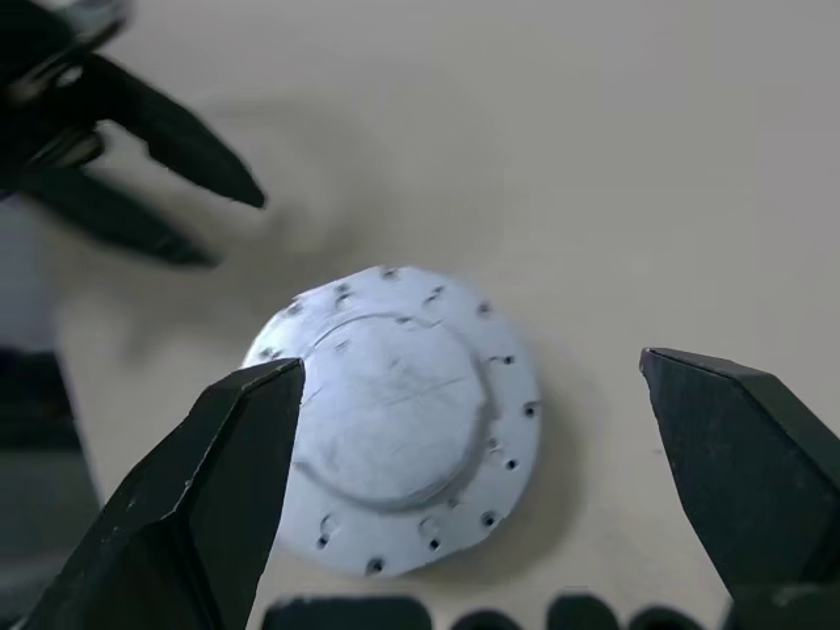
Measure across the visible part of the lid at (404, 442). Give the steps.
Real size ≈ 9.2 cm
Edge pixels: (368, 268), (429, 562)
Apparent size = √((429 − 368)² + (562 − 268)²) = 300 px
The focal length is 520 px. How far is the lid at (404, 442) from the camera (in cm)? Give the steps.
Depth = focal length × real size / apparent size = 520 × 9.2 / 300 = 15.9 cm
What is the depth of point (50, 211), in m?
0.17
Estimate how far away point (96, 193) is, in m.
0.17
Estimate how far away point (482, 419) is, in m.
0.15
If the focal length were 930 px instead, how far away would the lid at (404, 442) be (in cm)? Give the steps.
Depth = focal length × real size / apparent size = 930 × 9.2 / 300 = 28.5 cm
